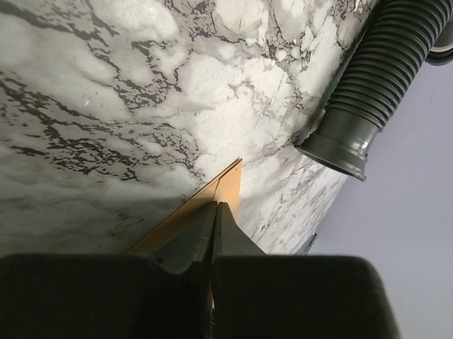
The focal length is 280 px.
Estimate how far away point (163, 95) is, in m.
0.085
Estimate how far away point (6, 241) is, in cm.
6.8
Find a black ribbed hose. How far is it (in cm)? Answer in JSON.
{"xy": [401, 34], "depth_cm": 18.3}
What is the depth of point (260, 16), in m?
0.102
